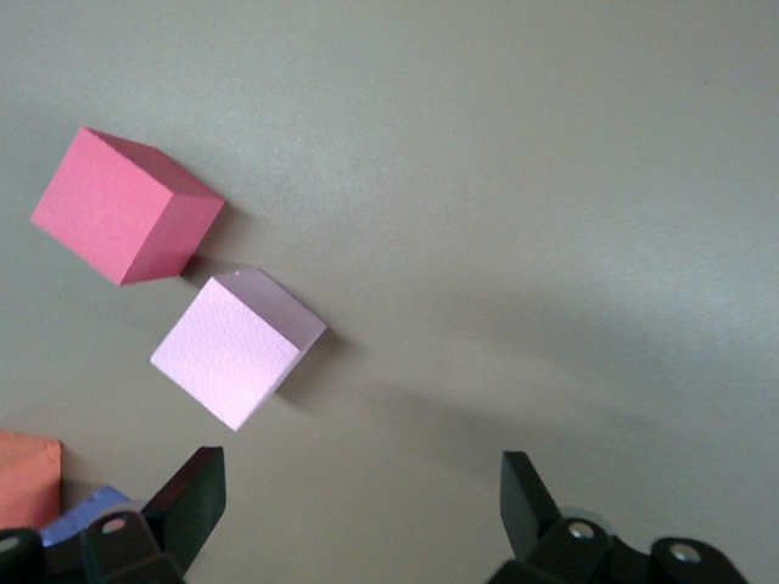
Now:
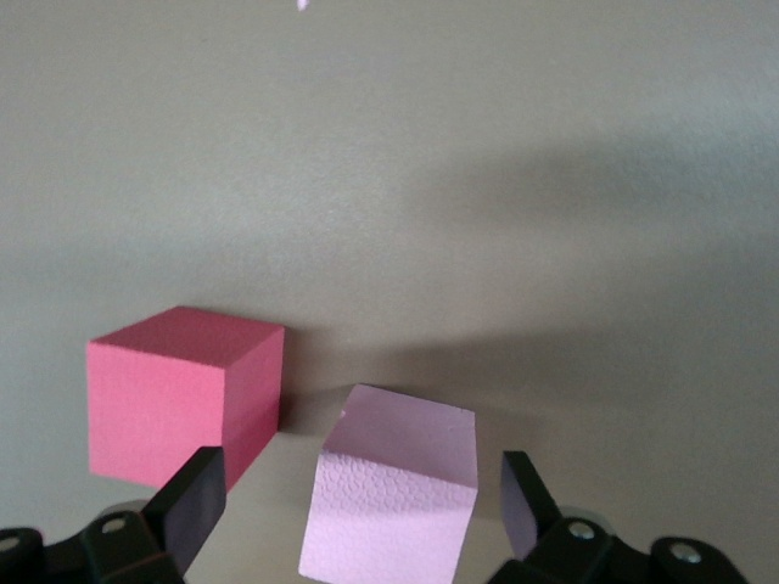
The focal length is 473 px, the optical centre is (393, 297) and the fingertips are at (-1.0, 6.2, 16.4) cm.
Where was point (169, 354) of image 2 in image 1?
[138, 164]
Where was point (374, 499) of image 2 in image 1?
[229, 328]
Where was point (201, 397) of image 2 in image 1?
[146, 204]
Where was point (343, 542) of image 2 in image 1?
[193, 350]
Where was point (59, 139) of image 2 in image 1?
out of view
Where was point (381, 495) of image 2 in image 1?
[235, 327]
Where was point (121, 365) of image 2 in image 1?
[98, 154]
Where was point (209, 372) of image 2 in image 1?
[161, 190]
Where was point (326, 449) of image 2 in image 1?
[215, 280]
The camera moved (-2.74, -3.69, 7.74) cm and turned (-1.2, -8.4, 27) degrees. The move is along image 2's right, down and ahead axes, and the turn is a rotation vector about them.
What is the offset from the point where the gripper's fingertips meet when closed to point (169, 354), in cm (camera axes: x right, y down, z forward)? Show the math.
Match in image 1: (138, 164)
Lens distortion: small
Without the rotation = (138, 164) rotated by (1.2, 8.4, -27) degrees = (187, 270)
Disparity in y = 270 − 354 = -84 px
Pixels from centre = 270 − 297 = -27 px
Depth = (focal length × move down − pixels from centre × move ahead) ÷ disparity = (473 × (-3.69) − (-27) × 7.74) ÷ (-84) = (-1745.37 − (-208.98)) ÷ (-84) = -1536.39 ÷ (-84) = 18.3 cm
Right of the camera = (x − centre x) × depth ÷ focal length = (169 − 393) × 18.3 ÷ 473 = -8.7 cm
Down from the camera = (y − centre y) × depth ÷ focal length = (354 − 297) × 18.3 ÷ 473 = 2.2 cm
Offset = (right, down, depth) − fingertips = (-8.7, 2.2, 18.3) − (-1.0, 6.2, 16.4) = (-7.7, -4.0, 1.9) cm
Between the fingers? no
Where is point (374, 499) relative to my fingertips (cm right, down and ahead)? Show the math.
Match in image 1: (229, 328)
Lens distortion: small
Without the rotation = (229, 328) rotated by (1.2, 8.4, -27) degrees = (329, 370)
Disparity in y = 370 − 499 = -129 px
Pixels from centre = 370 − 297 = 73 px
Depth = (focal length × move down − pixels from centre × move ahead) ÷ disparity = (473 × (-3.69) − 73 × 7.74) ÷ (-129) = (-1745.37 − 565.02) ÷ (-129) = -2310.39 ÷ (-129) = 17.9 cm
Right of the camera = (x − centre x) × depth ÷ focal length = (374 − 393) × 17.9 ÷ 473 = -0.7 cm
Down from the camera = (y − centre y) × depth ÷ focal length = (499 − 297) × 17.9 ÷ 473 = 7.6 cm
Offset = (right, down, depth) − fingertips = (-0.7, 7.6, 17.9) − (-1.0, 6.2, 16.4) = (0.3, 1.4, 1.5) cm
Between the fingers? maybe
